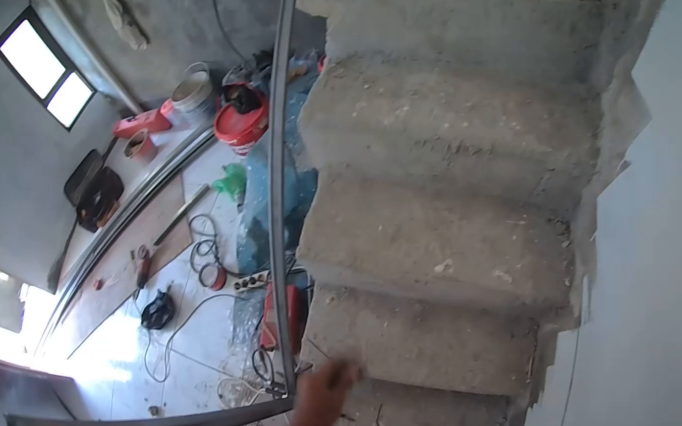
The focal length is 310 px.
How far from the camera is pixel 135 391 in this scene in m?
1.300

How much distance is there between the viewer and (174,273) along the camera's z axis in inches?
61.33

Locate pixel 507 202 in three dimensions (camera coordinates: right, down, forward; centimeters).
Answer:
(44.8, -3.8, 74.3)

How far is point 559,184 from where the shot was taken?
604mm

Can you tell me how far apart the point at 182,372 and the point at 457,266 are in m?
1.447

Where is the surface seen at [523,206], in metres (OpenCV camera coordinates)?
(0.495, -0.029, 0.727)

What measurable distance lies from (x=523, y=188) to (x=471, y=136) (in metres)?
0.227

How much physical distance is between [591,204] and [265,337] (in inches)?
45.38

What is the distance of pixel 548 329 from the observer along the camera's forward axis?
0.655m

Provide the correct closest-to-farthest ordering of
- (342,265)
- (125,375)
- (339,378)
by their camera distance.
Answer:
1. (339,378)
2. (342,265)
3. (125,375)

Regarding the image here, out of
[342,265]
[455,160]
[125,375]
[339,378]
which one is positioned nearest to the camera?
[339,378]

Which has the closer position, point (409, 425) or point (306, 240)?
point (306, 240)

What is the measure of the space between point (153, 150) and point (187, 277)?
1.311 metres

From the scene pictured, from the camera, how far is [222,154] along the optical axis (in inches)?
73.74

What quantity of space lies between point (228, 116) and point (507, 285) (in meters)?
1.485

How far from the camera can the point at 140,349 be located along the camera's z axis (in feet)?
4.577

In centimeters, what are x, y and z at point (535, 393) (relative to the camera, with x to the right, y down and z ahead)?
(52.8, 48.7, 59.7)

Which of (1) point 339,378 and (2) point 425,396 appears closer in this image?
(1) point 339,378

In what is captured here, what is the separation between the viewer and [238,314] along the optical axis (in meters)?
1.345

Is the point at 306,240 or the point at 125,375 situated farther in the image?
the point at 125,375

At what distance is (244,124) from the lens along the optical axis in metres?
1.421

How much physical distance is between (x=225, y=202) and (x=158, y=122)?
1.261m

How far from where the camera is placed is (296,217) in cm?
125.4
